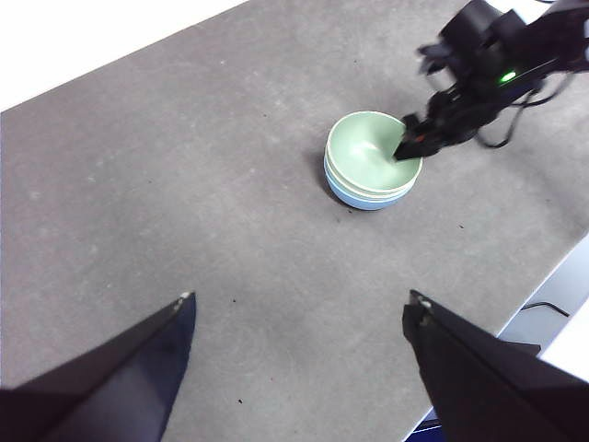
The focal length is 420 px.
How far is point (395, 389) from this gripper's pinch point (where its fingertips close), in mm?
426

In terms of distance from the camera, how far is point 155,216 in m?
0.62

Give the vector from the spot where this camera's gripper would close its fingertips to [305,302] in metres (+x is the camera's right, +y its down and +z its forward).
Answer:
(0.005, 0.081, 0.426)

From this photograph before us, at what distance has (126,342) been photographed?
9.6cm

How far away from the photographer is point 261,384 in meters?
0.50

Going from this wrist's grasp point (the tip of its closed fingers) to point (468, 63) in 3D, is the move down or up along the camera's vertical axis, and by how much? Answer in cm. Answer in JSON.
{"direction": "up", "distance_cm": 20.3}

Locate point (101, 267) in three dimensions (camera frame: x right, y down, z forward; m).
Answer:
(-0.273, 0.063, 0.575)

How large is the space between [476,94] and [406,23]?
0.51m

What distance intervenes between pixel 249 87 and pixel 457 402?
2.481 feet

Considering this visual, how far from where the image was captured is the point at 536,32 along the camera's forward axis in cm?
42.1

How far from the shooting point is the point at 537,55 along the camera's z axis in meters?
0.43

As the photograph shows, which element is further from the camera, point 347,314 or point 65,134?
point 65,134

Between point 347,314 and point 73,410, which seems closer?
point 73,410

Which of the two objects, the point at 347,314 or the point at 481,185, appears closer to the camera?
the point at 347,314

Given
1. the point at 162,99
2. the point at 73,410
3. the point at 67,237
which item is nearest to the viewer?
the point at 73,410

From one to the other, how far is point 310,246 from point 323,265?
3.5cm

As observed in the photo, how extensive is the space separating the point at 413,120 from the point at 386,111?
0.18m

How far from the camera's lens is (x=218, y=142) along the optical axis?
0.71m

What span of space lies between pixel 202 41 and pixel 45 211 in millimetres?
453

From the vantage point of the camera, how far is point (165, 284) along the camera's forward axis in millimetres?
564

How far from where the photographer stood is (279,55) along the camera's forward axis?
83.5 cm

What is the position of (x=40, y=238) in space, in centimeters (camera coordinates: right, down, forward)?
(-37.0, 2.3, 59.5)

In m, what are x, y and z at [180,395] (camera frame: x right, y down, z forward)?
(-0.141, 0.203, 0.491)

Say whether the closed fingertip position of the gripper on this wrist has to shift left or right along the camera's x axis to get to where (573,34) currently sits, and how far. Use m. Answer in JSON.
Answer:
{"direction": "right", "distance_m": 0.261}

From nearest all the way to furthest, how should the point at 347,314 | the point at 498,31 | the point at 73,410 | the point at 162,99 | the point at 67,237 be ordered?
the point at 73,410 < the point at 498,31 < the point at 347,314 < the point at 67,237 < the point at 162,99

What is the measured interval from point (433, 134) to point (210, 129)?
374 millimetres

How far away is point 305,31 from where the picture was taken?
880 mm
